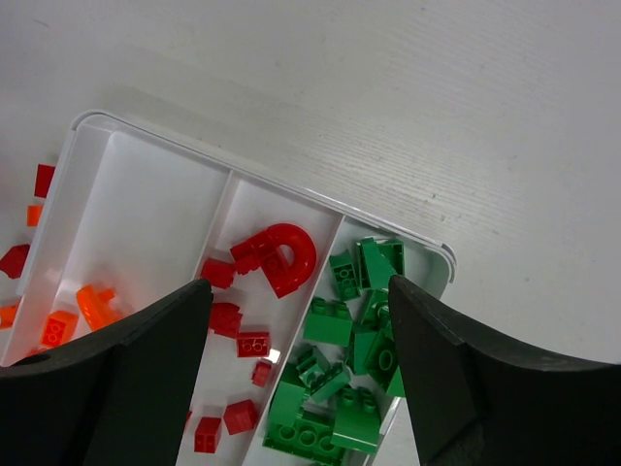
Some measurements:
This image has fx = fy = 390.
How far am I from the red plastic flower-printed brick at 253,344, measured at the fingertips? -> approximately 6.1 inches
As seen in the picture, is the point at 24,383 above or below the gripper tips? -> below
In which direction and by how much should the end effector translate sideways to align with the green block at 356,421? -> right: 1.4 inches
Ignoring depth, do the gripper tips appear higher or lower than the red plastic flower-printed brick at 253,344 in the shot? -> higher
